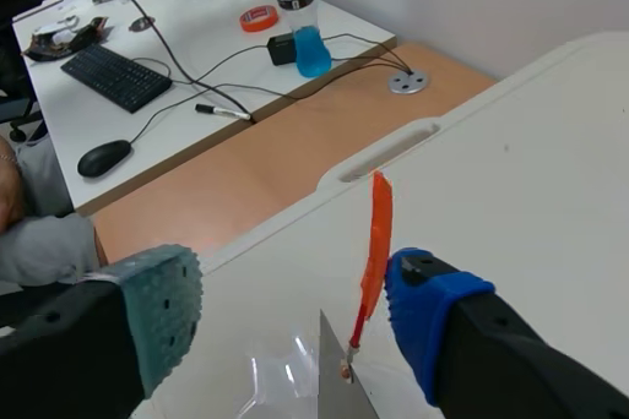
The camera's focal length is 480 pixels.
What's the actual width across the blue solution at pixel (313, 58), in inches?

About 2.3 in across.

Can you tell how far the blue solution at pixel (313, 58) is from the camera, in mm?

I'd say 921 mm.

